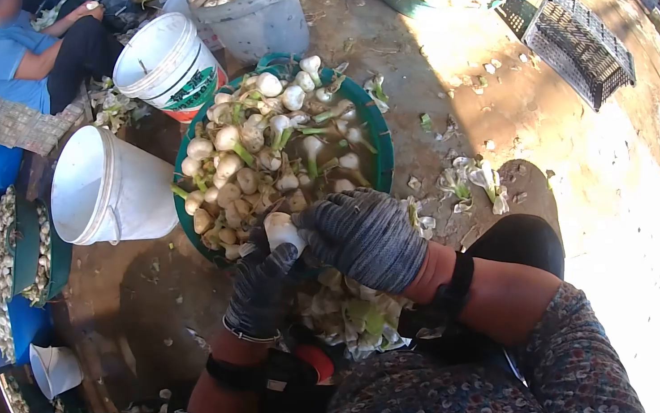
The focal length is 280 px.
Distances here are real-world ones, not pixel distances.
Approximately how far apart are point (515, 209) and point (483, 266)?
1.812 feet

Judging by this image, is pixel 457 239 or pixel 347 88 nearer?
pixel 347 88

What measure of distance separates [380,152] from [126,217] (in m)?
0.63

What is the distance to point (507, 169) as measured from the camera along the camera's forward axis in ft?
2.23

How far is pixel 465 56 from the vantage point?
0.76 meters

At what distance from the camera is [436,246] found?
0.863ft

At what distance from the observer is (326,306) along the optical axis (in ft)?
2.14

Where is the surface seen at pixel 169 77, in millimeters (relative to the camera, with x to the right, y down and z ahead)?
(-425, -363, 598)

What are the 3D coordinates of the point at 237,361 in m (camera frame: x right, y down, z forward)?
(-0.105, 0.177, 0.268)

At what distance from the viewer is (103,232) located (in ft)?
1.60

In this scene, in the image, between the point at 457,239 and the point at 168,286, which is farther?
the point at 168,286

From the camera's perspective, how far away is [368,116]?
610 millimetres

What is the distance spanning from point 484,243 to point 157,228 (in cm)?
81.4

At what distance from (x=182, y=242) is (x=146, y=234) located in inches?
5.29

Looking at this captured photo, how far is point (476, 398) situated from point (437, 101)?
0.77 metres

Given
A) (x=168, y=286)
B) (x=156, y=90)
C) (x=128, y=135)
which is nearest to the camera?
(x=156, y=90)

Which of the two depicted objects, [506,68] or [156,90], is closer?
[156,90]

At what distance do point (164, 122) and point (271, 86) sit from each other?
54.1 centimetres

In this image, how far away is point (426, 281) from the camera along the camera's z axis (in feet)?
0.81

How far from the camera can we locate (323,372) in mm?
557

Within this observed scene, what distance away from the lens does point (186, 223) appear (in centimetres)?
60.8

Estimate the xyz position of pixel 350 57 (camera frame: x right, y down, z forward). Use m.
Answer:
(0.074, -0.498, 0.819)

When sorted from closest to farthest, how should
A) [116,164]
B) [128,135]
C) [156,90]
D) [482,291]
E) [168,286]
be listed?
1. [482,291]
2. [116,164]
3. [156,90]
4. [168,286]
5. [128,135]
